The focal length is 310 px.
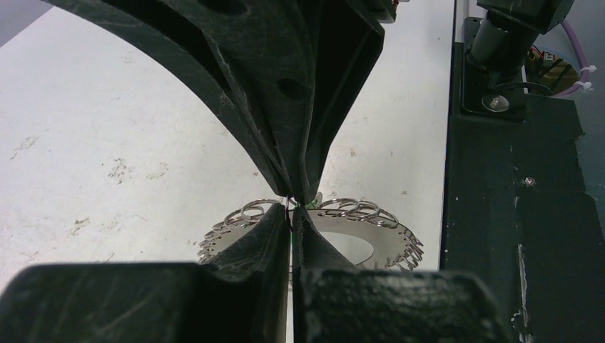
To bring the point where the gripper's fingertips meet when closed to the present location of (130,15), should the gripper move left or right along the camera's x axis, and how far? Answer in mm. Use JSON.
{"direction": "left", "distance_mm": 30}

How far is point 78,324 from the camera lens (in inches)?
1.18

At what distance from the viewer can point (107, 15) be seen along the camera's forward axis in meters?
0.06

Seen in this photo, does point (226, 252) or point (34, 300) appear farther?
point (226, 252)

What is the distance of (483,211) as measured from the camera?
0.969 feet

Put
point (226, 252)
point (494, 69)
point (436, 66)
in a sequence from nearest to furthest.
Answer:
point (226, 252) → point (494, 69) → point (436, 66)

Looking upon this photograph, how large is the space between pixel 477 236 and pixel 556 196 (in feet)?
0.31

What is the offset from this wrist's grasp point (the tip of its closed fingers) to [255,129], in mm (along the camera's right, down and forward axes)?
(-10, -32, -49)

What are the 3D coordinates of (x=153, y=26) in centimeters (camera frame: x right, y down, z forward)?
(-3.2, -3.2, 6.7)

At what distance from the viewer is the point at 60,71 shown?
46.2 centimetres

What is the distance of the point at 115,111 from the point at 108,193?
0.13 m

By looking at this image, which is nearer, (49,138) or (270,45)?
(270,45)

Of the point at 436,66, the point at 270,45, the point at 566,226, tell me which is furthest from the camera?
the point at 436,66

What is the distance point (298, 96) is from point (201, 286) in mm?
57

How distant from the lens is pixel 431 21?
472mm

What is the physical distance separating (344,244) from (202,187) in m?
0.16

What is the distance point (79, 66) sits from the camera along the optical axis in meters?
0.47

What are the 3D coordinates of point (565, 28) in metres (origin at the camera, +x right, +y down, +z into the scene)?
(0.378, -0.210, 0.436)

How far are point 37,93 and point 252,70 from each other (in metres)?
0.52

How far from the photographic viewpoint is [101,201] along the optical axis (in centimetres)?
32.9

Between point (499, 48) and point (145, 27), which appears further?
point (499, 48)

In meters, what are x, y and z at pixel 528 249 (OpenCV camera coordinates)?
(0.203, 0.066, 0.273)

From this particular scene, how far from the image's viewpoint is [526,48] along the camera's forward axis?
35.2 cm

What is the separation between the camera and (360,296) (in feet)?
0.10

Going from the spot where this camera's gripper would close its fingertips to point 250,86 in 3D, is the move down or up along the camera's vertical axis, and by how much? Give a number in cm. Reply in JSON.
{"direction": "up", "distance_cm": 4.1}

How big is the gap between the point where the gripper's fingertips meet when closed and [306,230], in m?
0.04

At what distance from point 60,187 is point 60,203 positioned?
2.2 centimetres
